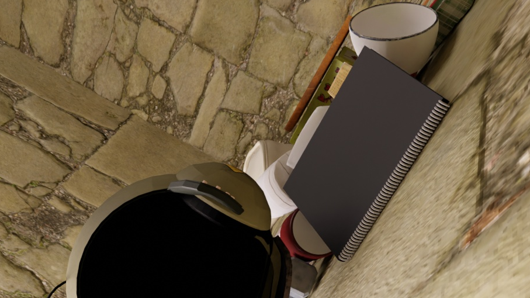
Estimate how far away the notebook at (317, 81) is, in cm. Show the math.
Edge pixels: (352, 16), (286, 132)
True size ≈ 26.0 cm
Apparent size = √((352 − 286)² + (132 − 16)²) = 133 px
Focal length ≈ 540 px
Depth = focal length × true size ÷ apparent size = 540 × 26.0 ÷ 133 = 105.6 cm
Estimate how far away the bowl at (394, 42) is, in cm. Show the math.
Edge pixels: (349, 33), (438, 33)
True size ≈ 11.9 cm
Apparent size = 438 − 349 = 89 px
Depth = focal length × true size ÷ apparent size = 540 × 11.9 ÷ 89 = 72.2 cm
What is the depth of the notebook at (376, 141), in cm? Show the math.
Edge pixels: (411, 76), (312, 227)
True size ≈ 20.7 cm
Apparent size = √((411 − 312)² + (227 − 76)²) = 181 px
Depth = focal length × true size ÷ apparent size = 540 × 20.7 ÷ 181 = 61.8 cm
